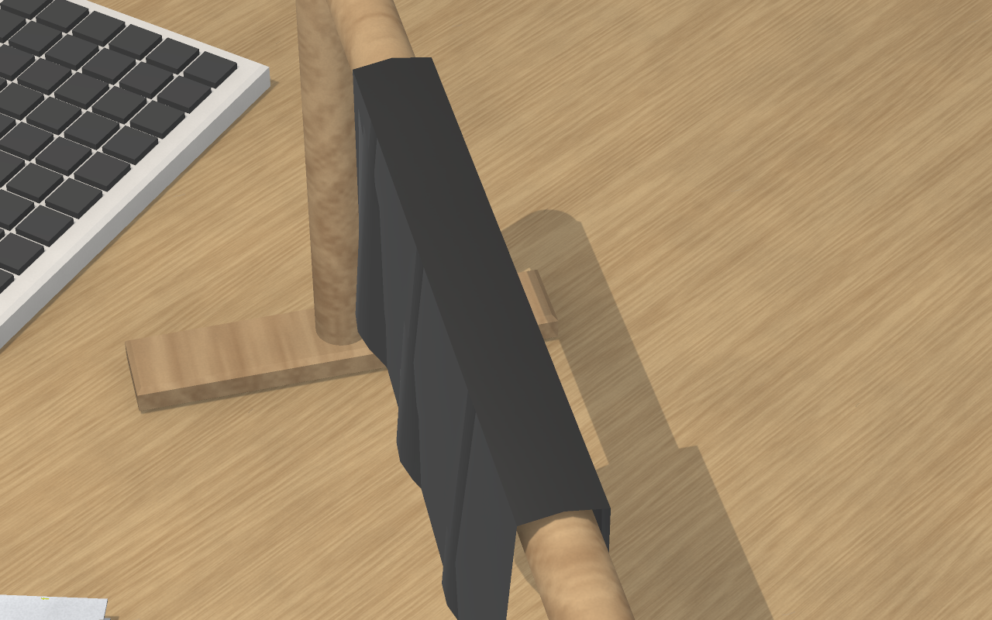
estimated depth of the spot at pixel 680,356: 1016 mm
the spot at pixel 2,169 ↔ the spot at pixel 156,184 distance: 61 mm
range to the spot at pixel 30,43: 1130 mm
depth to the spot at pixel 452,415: 717 mm
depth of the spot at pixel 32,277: 1028 mm
